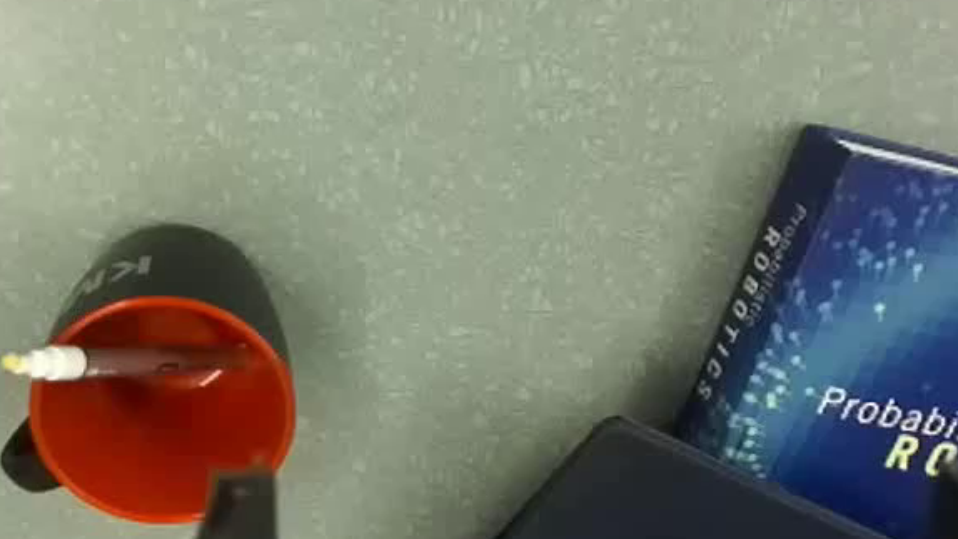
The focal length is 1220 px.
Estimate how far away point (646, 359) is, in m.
0.51
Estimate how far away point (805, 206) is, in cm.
46.0
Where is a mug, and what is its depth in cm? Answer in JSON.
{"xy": [126, 439], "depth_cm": 44.9}
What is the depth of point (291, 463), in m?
0.53
